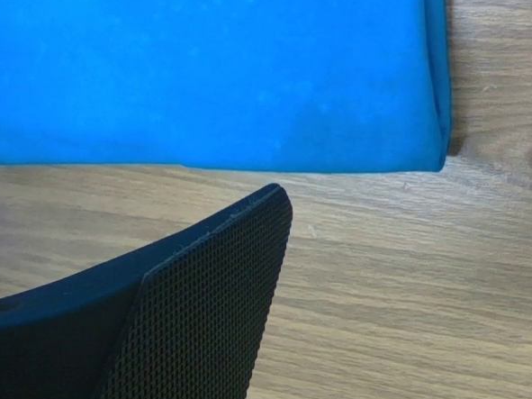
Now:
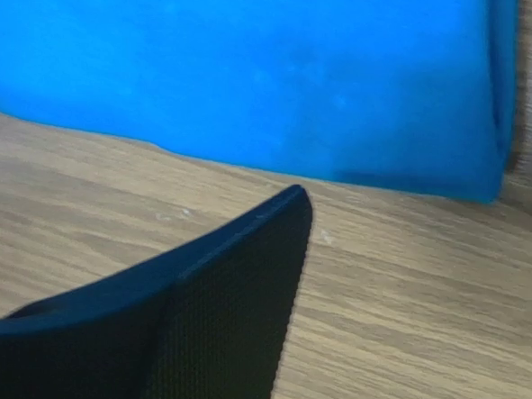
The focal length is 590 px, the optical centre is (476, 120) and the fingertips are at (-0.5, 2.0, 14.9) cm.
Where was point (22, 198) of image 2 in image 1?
[43, 238]
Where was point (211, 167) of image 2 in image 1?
[215, 183]
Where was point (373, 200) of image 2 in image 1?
[349, 192]
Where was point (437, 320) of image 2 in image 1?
[404, 290]
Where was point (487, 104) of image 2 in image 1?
[431, 98]
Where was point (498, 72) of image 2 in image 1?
[435, 76]
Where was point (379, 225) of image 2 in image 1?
[355, 214]
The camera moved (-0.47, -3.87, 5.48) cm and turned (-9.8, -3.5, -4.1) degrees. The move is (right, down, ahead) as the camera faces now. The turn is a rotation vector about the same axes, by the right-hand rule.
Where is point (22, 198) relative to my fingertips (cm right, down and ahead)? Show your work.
In image 1: (43, 238)
Lens distortion: small
Without the rotation = (43, 238) rotated by (9.8, 3.5, 4.1) degrees = (98, 105)
Disparity in y = 105 - 198 = -93 px
Pixels from centre = 105 - 120 = -15 px
Depth = (focal length * move down - pixels from centre * move ahead) / disparity = (590 * (-3.87) - (-15) * 5.48) / (-93) = (-2283.3 - (-82.2)) / (-93) = -2201.1 / (-93) = 23.7 cm
Right of the camera: about -18.5 cm
Down from the camera: about 3.2 cm
From the fingertips = (right, down, depth) - fingertips = (-18.5, 3.2, 23.7) - (-0.5, 2.0, 14.9) = (-18.0, 1.2, 8.8) cm
Would closing now pinch that exact spot? no
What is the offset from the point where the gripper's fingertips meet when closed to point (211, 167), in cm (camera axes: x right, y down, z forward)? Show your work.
In image 1: (215, 183)
Lens distortion: small
Without the rotation = (215, 183) rotated by (9.8, 3.5, 4.1) degrees = (257, 64)
Disparity in y = 64 - 167 = -103 px
Pixels from centre = 64 - 120 = -56 px
Depth = (focal length * move down - pixels from centre * move ahead) / disparity = (590 * (-3.87) - (-56) * 5.48) / (-103) = (-2283.3 - (-306.88)) / (-103) = -1976.42 / (-103) = 19.2 cm
Right of the camera = (x - centre x) * depth / focal length = (211 - 476) * 19.2 / 590 = -8.6 cm
Down from the camera = (y - centre y) * depth / focal length = (167 - 120) * 19.2 / 590 = 1.5 cm
From the fingertips = (right, down, depth) - fingertips = (-8.6, 1.5, 19.2) - (-0.5, 2.0, 14.9) = (-8.1, -0.5, 4.3) cm
Would closing now pinch that exact spot? no
